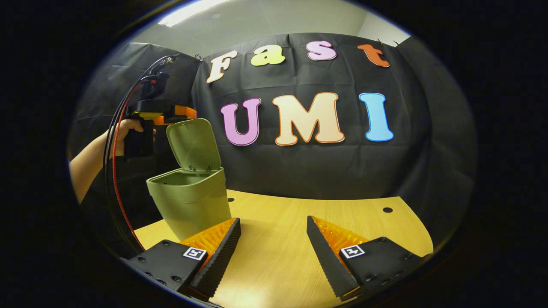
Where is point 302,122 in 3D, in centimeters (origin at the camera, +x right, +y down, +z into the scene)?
(14.8, -21.3, 69.5)

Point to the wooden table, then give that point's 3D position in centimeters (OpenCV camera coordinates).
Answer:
(299, 239), at (8.9, 33.5, 40.2)

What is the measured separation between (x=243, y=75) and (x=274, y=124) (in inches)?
18.88

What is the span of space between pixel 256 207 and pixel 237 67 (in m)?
1.06

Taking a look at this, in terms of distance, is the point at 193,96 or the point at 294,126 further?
the point at 193,96

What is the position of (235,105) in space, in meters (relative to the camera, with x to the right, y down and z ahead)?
(-0.258, -0.385, 0.804)

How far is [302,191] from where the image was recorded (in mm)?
750

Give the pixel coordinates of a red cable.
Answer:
(114,171)

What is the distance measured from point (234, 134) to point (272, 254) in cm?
77.0

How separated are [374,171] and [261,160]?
25.79 inches

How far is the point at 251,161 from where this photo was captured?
0.83 metres

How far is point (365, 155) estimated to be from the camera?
603 mm

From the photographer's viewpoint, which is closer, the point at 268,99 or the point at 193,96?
the point at 268,99

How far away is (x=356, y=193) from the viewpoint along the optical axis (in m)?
0.64

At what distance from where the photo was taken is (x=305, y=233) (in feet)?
1.43

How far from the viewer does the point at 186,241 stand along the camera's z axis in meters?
0.08

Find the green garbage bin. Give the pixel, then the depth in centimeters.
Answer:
[193, 205], 25.3 centimeters

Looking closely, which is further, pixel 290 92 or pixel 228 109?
pixel 228 109

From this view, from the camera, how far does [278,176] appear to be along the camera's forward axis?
0.78 m

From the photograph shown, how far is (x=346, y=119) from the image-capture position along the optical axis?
2.025 ft
